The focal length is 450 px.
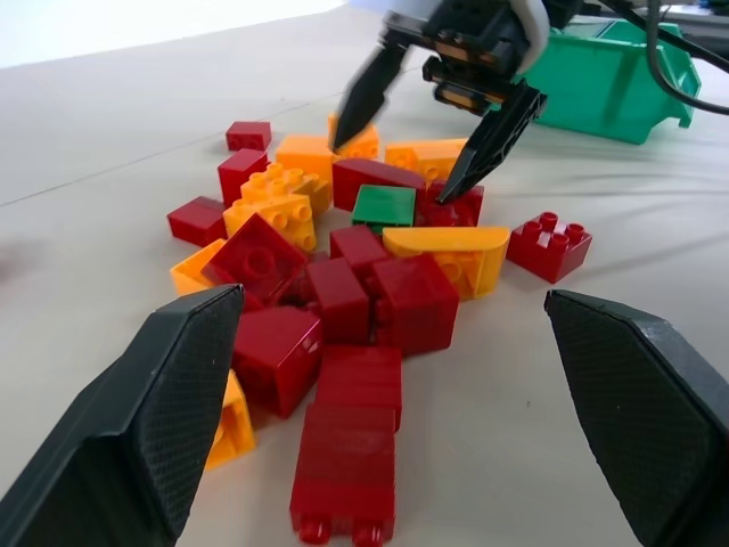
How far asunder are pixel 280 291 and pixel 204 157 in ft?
0.660

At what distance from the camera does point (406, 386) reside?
0.178 metres

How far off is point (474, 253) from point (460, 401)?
0.066 meters

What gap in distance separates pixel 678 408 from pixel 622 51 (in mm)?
381

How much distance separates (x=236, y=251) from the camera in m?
0.191

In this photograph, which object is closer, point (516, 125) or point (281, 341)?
point (281, 341)

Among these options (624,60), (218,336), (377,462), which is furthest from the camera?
(624,60)

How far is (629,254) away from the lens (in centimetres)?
25.5

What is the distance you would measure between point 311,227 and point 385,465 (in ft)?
0.456

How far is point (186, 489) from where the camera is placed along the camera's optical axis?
7.1 cm

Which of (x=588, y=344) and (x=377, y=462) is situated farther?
(x=377, y=462)

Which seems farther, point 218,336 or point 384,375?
point 384,375

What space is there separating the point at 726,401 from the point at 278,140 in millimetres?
355

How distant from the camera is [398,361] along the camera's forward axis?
169 millimetres

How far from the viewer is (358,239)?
213mm

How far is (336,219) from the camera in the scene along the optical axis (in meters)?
0.278

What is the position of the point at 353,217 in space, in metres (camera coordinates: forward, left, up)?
(0.233, 0.006, 0.030)

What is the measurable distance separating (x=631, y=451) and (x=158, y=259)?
22.9cm

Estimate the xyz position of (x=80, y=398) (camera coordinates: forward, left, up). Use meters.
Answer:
(0.062, 0.040, -0.017)

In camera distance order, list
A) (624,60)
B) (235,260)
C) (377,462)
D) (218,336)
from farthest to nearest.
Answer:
(624,60)
(235,260)
(377,462)
(218,336)

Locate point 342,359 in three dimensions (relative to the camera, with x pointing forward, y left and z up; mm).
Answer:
(170, 8, -32)

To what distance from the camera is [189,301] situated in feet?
0.277

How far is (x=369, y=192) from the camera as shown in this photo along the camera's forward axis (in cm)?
25.0
